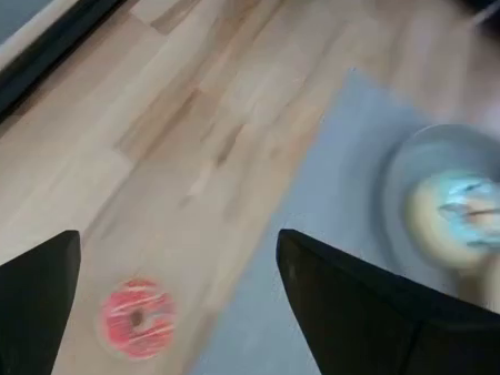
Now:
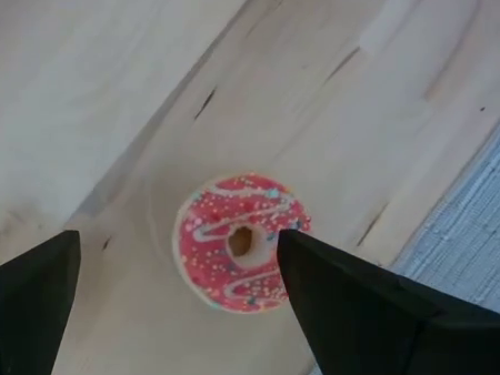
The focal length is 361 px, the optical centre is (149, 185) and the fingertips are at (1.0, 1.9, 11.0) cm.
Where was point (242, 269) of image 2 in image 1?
[137, 331]
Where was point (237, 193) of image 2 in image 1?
[131, 290]
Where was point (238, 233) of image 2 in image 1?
[134, 311]
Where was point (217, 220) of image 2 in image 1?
[123, 304]
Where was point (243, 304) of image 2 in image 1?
[138, 351]
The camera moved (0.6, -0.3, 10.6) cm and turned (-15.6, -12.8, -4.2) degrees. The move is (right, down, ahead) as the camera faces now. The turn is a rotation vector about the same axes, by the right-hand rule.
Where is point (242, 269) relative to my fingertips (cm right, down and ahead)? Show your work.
In image 1: (137, 331)
Lens distortion: small
Corrected for the turn = (137, 331) rotated by (15.6, 12.8, 4.2) degrees = (210, 228)
Shift in y = 228 − 269 = -41 px
Pixels from centre = 228 − 185 = 43 px
Depth = (focal length × move down − pixels from centre × move ahead) ÷ shift = (361 × (-0.3) − 43 × 10.6) ÷ (-41) = (-108.3 − 455.8) ÷ (-41) = -564.1 ÷ (-41) = 13.8 cm
Right of the camera = (x − centre x) × depth ÷ focal length = (242 − 149) × 13.8 ÷ 361 = 3.6 cm
Down from the camera = (y − centre y) × depth ÷ focal length = (269 − 185) × 13.8 ÷ 361 = 3.2 cm
From the fingertips = (right, down, depth) − fingertips = (3.6, 3.2, 13.8) − (1.0, 1.9, 11.0) = (2.6, 1.3, 2.8) cm
If I closed now, would that point be between the fingertips? no
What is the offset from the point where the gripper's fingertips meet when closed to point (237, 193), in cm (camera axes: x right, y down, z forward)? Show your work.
In image 1: (131, 290)
Lens distortion: small
Corrected for the turn = (131, 290) rotated by (15.6, 12.8, 4.2) degrees = (208, 191)
Shift in x = 208 − 237 = -29 px
Pixels from centre = 208 − 149 = 59 px
Depth = (focal length × move right − pixels from centre × move ahead) ÷ shift = (361 × 0.6 − 59 × 10.6) ÷ (-29) = (216.6 − 625.4) ÷ (-29) = -408.8 ÷ (-29) = 14.1 cm
Right of the camera = (x − centre x) × depth ÷ focal length = (237 − 149) × 14.1 ÷ 361 = 3.4 cm
Down from the camera = (y − centre y) × depth ÷ focal length = (193 − 185) × 14.1 ÷ 361 = 0.3 cm
From the fingertips = (right, down, depth) − fingertips = (3.4, 0.3, 14.1) − (1.0, 1.9, 11.0) = (2.4, -1.6, 3.1) cm
If I closed now, would that point be between the fingertips? no
